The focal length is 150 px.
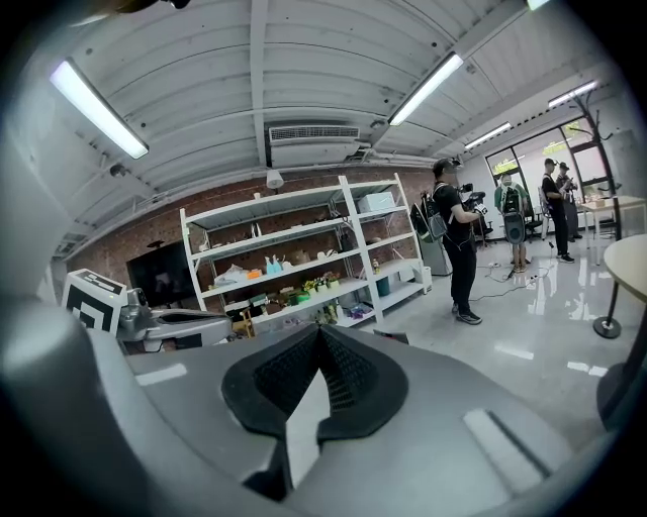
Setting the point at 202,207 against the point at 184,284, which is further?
the point at 202,207

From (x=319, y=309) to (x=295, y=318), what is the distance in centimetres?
39.2

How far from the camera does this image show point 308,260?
193.5 centimetres

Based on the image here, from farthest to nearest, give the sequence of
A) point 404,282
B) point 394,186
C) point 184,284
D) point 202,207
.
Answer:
point 394,186
point 404,282
point 202,207
point 184,284

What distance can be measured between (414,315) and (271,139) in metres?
2.800

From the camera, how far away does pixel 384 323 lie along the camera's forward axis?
1.785 metres

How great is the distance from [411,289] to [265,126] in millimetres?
3068

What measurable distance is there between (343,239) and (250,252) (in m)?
1.322

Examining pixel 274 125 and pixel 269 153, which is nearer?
pixel 274 125

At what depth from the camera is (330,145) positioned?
1.886 meters

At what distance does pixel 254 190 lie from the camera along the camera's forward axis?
83.80 inches

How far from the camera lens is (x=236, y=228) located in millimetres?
2017

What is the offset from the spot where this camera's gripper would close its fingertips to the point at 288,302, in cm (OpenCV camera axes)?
(-39.6, 46.0, 156.0)

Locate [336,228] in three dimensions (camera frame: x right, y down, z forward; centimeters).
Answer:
(18.5, -44.7, 237.0)

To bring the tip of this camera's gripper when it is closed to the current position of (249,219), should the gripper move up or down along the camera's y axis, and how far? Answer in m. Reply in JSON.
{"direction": "up", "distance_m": 0.592}

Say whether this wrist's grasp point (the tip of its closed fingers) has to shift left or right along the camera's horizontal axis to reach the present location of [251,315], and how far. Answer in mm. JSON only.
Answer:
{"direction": "left", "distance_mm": 824}

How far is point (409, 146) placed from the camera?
2762mm

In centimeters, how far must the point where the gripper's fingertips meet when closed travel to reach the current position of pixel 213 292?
168.3

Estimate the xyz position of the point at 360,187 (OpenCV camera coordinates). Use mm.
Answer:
(484, -939, 1924)

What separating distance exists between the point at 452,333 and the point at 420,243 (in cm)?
215.1

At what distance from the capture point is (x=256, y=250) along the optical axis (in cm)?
209.6

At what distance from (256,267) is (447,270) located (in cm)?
335.1

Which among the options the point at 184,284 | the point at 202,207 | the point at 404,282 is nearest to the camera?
the point at 184,284

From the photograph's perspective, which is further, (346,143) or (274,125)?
(346,143)

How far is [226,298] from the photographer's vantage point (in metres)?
1.940

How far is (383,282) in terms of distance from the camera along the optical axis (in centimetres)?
215.6

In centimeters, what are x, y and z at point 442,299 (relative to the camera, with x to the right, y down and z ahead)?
(166.4, 59.8, 181.1)
